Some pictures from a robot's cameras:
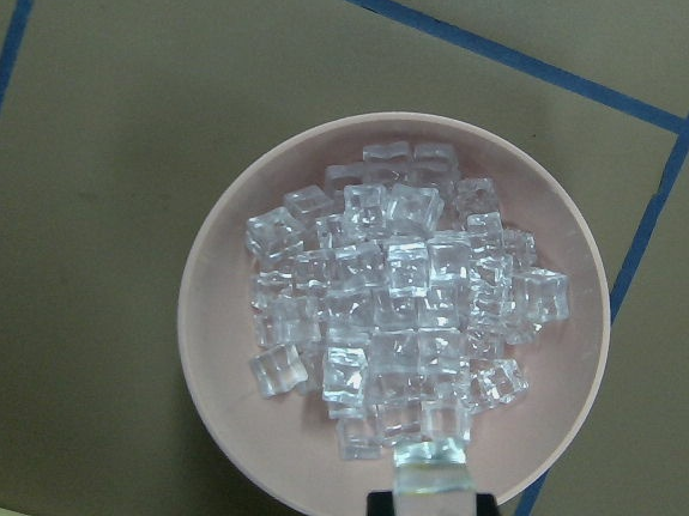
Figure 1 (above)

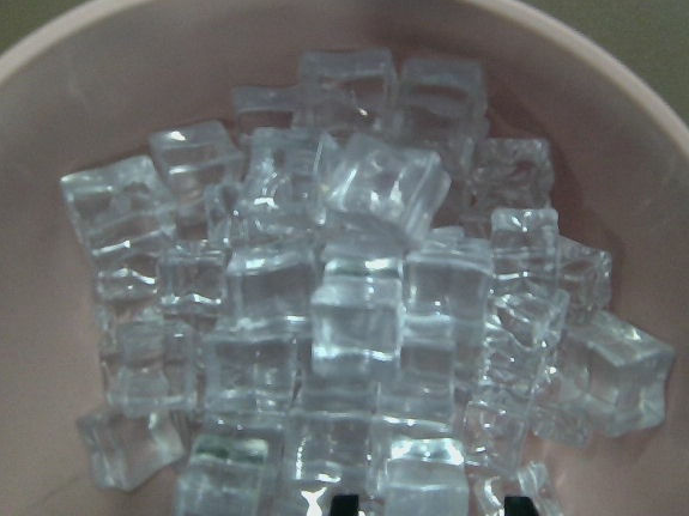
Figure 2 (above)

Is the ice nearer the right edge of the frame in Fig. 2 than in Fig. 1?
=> No
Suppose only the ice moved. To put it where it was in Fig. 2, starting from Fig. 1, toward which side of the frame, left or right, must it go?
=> Left
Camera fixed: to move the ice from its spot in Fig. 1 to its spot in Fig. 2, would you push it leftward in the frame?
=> Yes
